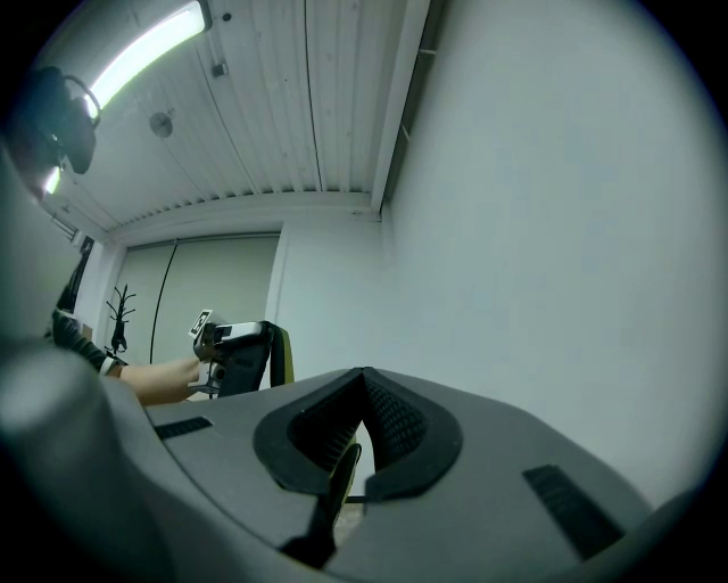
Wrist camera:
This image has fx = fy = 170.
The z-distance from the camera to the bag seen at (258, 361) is 198 mm.
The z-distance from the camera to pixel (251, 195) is 1378 mm.
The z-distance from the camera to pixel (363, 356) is 1123 mm.
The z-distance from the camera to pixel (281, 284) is 1231 mm.
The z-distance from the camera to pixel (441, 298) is 592 mm.
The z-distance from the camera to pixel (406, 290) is 960 mm.
